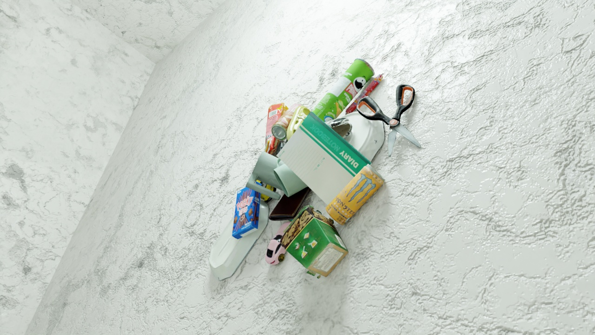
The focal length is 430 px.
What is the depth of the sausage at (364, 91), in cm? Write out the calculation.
Edge pixels: (382, 74), (346, 113)
Physical size ≈ 15.1 cm
Size in pixels = √((382 - 346)² + (113 - 74)²) = 53 px
Distance from the camera = focal length · physical size / size in pixels = 430 · 15.1 / 53 = 122.5 cm
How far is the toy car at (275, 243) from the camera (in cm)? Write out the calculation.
Edge pixels: (284, 222), (274, 265)
Physical size ≈ 11.3 cm
Size in pixels = √((284 - 274)² + (265 - 222)²) = 44 px
Distance from the camera = focal length · physical size / size in pixels = 430 · 11.3 / 44 = 110.4 cm
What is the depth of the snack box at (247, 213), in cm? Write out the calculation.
Edge pixels: (245, 187), (239, 238)
Physical size ≈ 15.0 cm
Size in pixels = √((245 - 239)² + (238 - 187)²) = 51 px
Distance from the camera = focal length · physical size / size in pixels = 430 · 15.0 / 51 = 126.5 cm
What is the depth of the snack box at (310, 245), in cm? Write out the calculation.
Edge pixels: (292, 221), (338, 263)
Physical size ≈ 14.0 cm
Size in pixels = √((338 - 292)² + (263 - 221)²) = 62 px
Distance from the camera = focal length · physical size / size in pixels = 430 · 14.0 / 62 = 97.1 cm
